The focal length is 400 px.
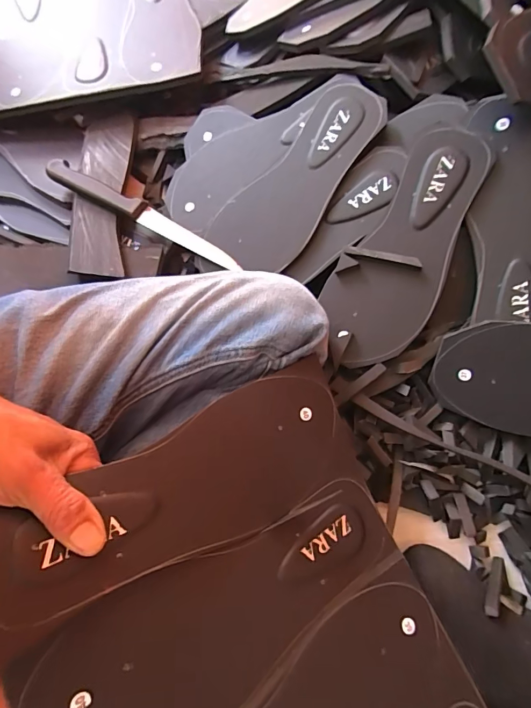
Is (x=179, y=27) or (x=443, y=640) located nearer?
(x=443, y=640)

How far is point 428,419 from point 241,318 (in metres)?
0.214

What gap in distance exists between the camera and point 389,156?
410mm

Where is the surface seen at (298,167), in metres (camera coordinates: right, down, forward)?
(0.035, -0.199, 0.428)

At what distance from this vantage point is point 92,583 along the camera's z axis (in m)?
0.221

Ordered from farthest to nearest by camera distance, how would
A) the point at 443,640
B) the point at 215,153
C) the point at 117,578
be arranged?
the point at 215,153, the point at 443,640, the point at 117,578

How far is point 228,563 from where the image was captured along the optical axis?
0.272 metres

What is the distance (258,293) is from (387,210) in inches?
7.09

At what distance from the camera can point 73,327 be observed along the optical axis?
12.97 inches

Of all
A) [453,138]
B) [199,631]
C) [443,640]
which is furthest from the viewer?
[453,138]

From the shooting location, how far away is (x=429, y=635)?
0.303m

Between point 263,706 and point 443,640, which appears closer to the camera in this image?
point 263,706

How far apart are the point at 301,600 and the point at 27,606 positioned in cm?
17.3

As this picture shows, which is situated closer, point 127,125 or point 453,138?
point 453,138

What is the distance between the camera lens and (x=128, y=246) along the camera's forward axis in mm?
451

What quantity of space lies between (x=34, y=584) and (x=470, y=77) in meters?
0.576

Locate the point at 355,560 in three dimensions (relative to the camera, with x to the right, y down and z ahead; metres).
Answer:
(0.069, 0.157, 0.306)

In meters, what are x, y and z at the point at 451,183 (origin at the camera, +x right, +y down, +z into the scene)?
(0.177, -0.161, 0.380)

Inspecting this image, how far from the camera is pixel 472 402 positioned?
1.237 feet

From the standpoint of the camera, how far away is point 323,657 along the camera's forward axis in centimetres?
27.5

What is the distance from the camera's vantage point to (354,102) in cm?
40.9

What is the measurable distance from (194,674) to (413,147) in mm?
467

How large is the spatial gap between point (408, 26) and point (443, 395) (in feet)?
1.249
